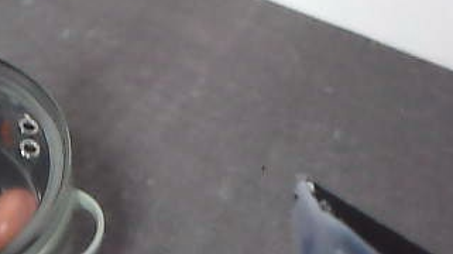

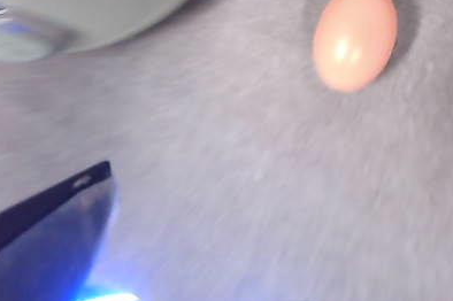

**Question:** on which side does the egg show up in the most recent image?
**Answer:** right

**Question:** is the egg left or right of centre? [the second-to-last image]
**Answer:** left

